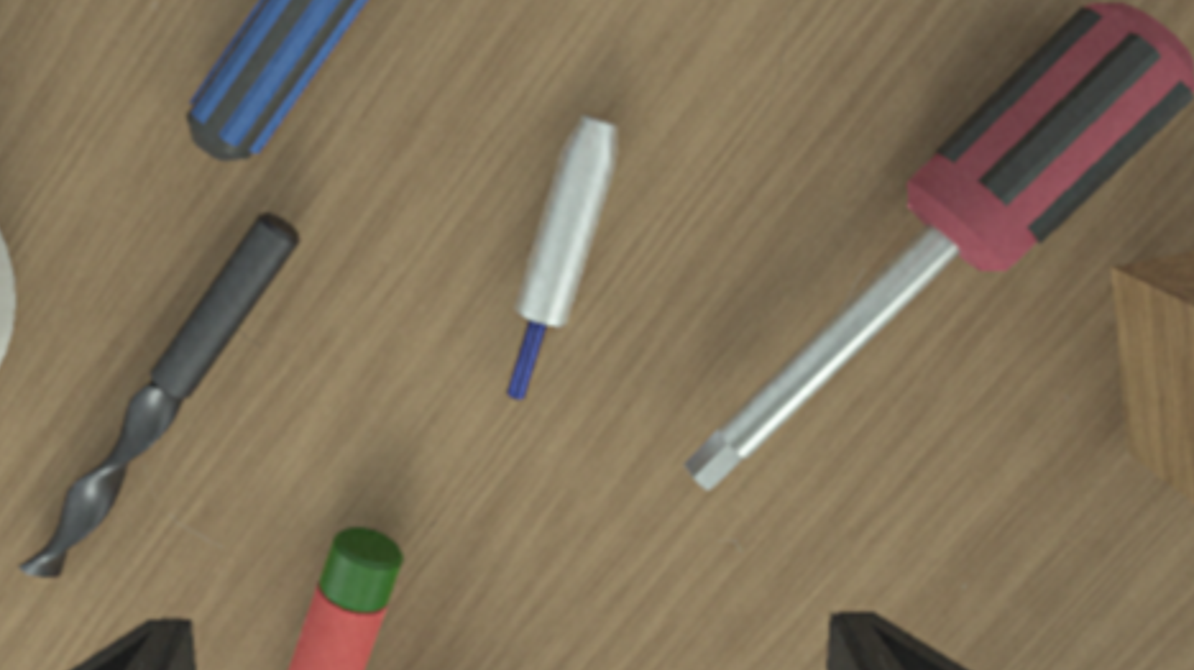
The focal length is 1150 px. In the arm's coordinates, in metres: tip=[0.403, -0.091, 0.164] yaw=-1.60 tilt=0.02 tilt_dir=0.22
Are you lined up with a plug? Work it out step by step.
Plug: at (563, 239)
Going straight down, the gripper lands at: (510, 344)
Gap right in the image ≈ 0.010 m
Gap up in the image ≈ 0.024 m
Image right, in the arm's axes = (cos(yaw), sin(yaw)) = (cos(-1.60), sin(-1.60)) = (-0.029, -1.000)
Image up, in the arm's axes = (-sin(yaw), cos(yaw)) = (1.000, -0.029)
Move = gap right × image right + gap up × image up = 0.010 × (-0.029, -1.000) + 0.024 × (1.000, -0.029) = (0.024, -0.011) m
New position = tip + move = (0.403, -0.091) + (0.024, -0.011) = (0.427, -0.102) m
Distance to move = √(0.024² + (-0.011)²) = 0.026 m
Lined up (within 0.02 m)? 0.026 ≥ 0.02, so no
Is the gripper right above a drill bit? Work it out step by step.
Drill bit: at (172, 382)
Going straight down, the gripper lands at: (510, 344)
Gap right in the image ≈ -0.067 m
Gap up in the image ≈ -0.004 m
Image right, in the arm's axes = (cos(yaw), sin(yaw)) = (cos(-1.60), sin(-1.60)) = (-0.029, -1.000)
Image up, in the arm's axes = (-sin(yaw), cos(yaw)) = (1.000, -0.029)
Move = gap right × image right + gap up × image up = -0.067 × (-0.029, -1.000) + (-0.004) × (1.000, -0.029) = (-0.002, 0.067) m
New position = tip + move = (0.403, -0.091) + (-0.002, 0.067) = (0.401, -0.024) m
Distance to move = √((-0.002)² + 0.067²) = 0.067 m
Lined up (within 0.02 m)? 0.067 ≥ 0.02, so no
